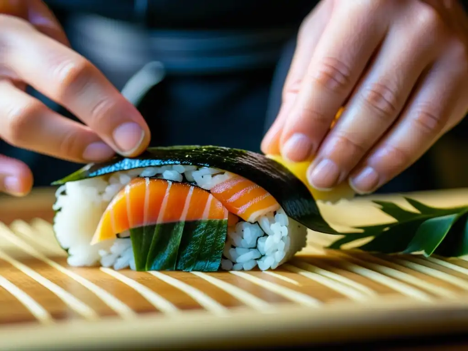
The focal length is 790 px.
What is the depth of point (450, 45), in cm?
37.2
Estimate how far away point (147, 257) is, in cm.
34.3
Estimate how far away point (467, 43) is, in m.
0.385
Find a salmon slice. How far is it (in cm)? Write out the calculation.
Pixel: (157, 207)
Endpoints: (101, 217), (217, 200)
Span in pixels = sqrt((217 - 101)^2 + (217 - 200)^2) = 117 px
Actual span ≈ 5.2 cm
Distance = focal length * actual span / span in pixels = 790 * 5.2 / 117 = 35.1 cm
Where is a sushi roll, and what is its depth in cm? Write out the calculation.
Pixel: (187, 211)
Endpoints: (55, 214), (348, 195)
Span in pixels = sqrt((348 - 55)^2 + (214 - 195)^2) = 294 px
Actual span ≈ 12.9 cm
Distance = focal length * actual span / span in pixels = 790 * 12.9 / 294 = 34.7 cm
